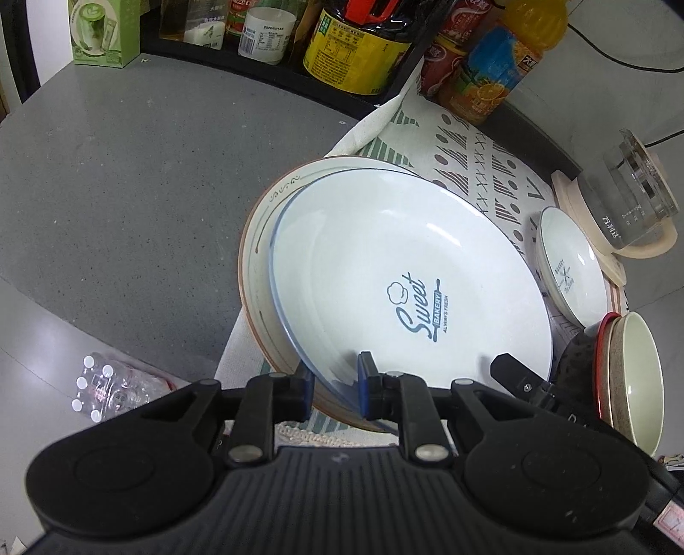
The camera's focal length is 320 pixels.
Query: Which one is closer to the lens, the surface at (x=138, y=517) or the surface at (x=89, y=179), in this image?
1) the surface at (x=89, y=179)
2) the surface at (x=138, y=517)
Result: 2)
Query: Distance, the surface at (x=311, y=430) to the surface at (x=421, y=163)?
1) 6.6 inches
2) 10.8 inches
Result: 2)
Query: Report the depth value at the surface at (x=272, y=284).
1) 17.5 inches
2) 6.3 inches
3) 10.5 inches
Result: 2)
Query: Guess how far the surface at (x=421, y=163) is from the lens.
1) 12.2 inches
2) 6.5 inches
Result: 1)
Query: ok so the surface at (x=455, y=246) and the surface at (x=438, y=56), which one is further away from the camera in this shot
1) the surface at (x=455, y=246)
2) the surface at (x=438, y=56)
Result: 2)
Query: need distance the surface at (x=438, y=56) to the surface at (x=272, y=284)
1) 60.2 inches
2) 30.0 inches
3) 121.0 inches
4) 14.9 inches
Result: 4)
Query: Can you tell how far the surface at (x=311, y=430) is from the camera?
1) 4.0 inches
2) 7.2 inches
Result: 2)
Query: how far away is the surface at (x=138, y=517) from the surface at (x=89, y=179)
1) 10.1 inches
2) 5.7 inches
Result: 1)
